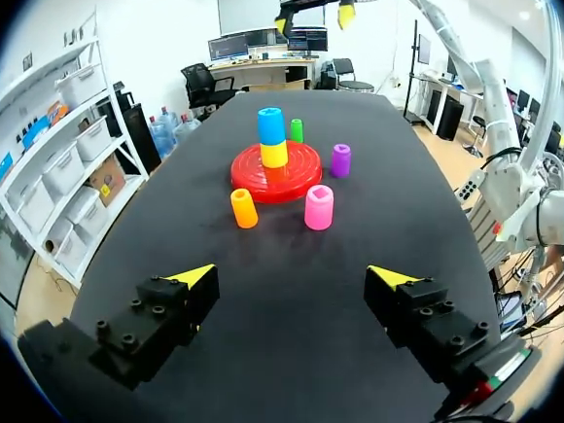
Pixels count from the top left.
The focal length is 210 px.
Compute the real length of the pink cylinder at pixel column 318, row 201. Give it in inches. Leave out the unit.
2.5
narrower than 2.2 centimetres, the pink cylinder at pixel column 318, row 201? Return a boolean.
False
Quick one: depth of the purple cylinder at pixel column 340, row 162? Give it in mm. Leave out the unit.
354
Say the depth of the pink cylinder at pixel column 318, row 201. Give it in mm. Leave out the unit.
258
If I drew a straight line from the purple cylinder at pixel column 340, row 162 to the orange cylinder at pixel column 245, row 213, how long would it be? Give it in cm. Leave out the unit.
18.8
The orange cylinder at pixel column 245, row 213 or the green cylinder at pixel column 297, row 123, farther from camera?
green cylinder
